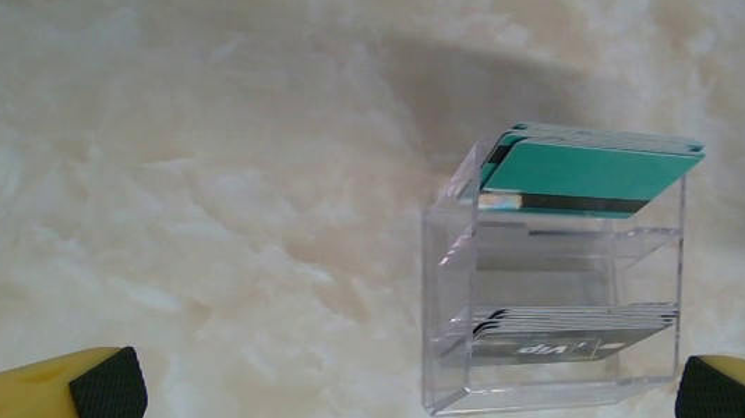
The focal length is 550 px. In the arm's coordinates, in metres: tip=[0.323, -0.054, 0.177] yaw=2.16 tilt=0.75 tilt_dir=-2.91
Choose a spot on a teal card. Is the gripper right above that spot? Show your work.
Teal card: at (590, 174)
Where the gripper would land: (296, 337)
Offset right in the picture ~ 0.110 m
Offset up in the picture ~ 0.067 m
Picture right, in the arm's axes = (cos(yaw), sin(yaw)) = (cos(2.16), sin(2.16)) = (-0.556, 0.831)
Picture up, in the arm's axes = (-sin(yaw), cos(yaw)) = (-0.831, -0.556)
Move = offset right * picture right + offset up * picture up = 0.110 * (-0.556, 0.831) + 0.067 * (-0.831, -0.556) = (-0.117, 0.054) m
New position = tip + move = (0.323, -0.054) + (-0.117, 0.054) = (0.206, 0.000) m
Length of the move = sqrt((-0.117)**2 + 0.054**2) = 0.129 m
Lined up (within 0.02 m)? 0.129 >= 0.02, so no
